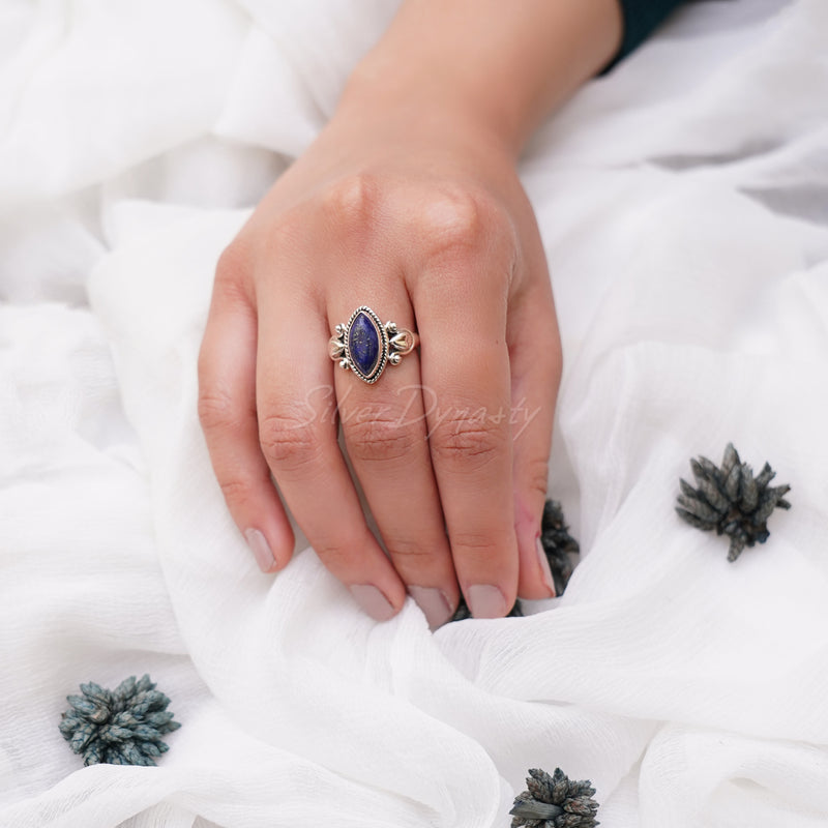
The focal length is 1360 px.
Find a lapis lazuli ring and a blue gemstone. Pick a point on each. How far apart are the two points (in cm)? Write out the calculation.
Lapis lazuli ring: at (370, 344), depth ≈ 28.7 cm
Blue gemstone: at (363, 344), depth ≈ 28.7 cm
Difference in the image plane ≈ 0.1 cm
Depth difference = 28.7 - 28.7 = 0.0 cm
Total distance = sqrt(difference in the image plane^2 + depth difference^2) = sqrt(0.1^2 + 0.0^2) = 0.1 cm
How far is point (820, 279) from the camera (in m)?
0.324
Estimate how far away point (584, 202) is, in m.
0.349
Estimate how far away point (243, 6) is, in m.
0.358
